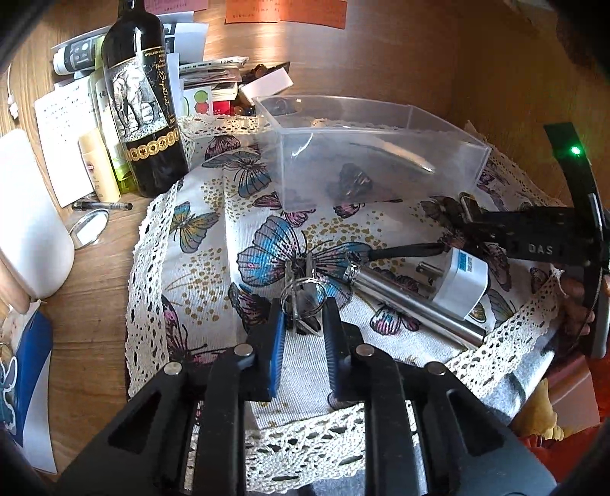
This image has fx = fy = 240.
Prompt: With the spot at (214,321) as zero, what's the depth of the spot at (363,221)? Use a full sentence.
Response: Seen from the camera, the spot at (363,221) lies further off than the spot at (214,321) by about 0.071 metres.

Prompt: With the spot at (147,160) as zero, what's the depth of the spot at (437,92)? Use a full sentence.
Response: Seen from the camera, the spot at (437,92) lies further off than the spot at (147,160) by about 0.214 metres.

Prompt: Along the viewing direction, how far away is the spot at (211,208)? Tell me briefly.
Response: The depth of the spot at (211,208) is 0.198 metres.

